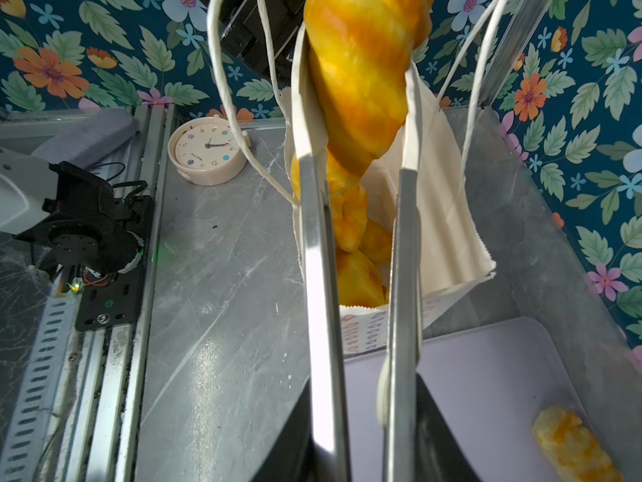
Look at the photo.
Which is closer: the spot at pixel (598, 250), the spot at pixel (313, 392)? the spot at pixel (313, 392)
Which is closer: the spot at pixel (599, 327), the spot at pixel (514, 446)? the spot at pixel (514, 446)
Which is closer: the spot at pixel (180, 156), the spot at pixel (496, 115)? the spot at pixel (180, 156)
